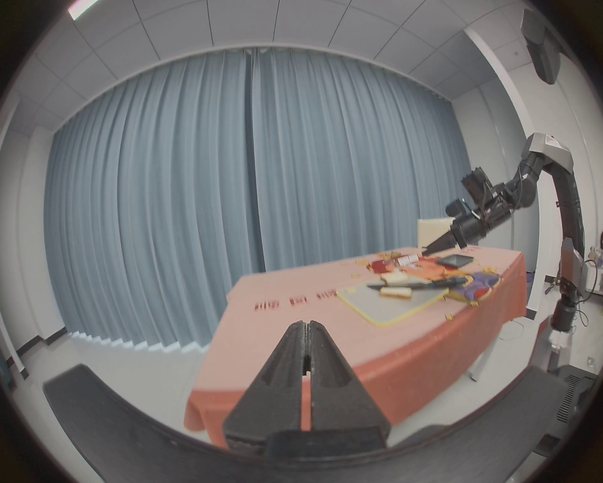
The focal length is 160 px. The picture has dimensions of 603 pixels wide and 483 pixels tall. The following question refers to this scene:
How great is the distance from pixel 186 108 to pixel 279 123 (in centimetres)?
82.1

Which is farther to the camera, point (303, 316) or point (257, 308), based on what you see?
point (257, 308)

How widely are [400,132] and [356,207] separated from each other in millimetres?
1048

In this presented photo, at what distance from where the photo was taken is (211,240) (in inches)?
43.02

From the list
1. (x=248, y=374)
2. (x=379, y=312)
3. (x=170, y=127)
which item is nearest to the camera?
(x=248, y=374)

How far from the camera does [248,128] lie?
3.542ft

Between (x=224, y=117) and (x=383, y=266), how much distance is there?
1.477 meters

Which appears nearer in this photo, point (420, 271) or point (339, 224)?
point (420, 271)

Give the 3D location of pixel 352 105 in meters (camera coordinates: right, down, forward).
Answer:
(0.497, -1.277, 1.248)

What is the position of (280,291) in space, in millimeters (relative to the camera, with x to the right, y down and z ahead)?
(-63, 166, 501)

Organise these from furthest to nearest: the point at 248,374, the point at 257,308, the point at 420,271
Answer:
the point at 420,271 → the point at 257,308 → the point at 248,374

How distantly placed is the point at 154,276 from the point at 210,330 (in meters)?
0.632

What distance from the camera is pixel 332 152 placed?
1226 millimetres

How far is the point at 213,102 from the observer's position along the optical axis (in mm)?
982

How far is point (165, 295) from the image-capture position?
1.012m

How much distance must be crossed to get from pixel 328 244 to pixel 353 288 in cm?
85.1

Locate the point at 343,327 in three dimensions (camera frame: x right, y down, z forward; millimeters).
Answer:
(81, 169, 285)

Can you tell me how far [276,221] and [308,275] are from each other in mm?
649

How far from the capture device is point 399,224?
55.94 inches

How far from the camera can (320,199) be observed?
4.089 ft

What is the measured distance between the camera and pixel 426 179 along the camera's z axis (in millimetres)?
1479

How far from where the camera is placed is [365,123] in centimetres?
127.6

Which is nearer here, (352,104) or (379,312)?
(379,312)
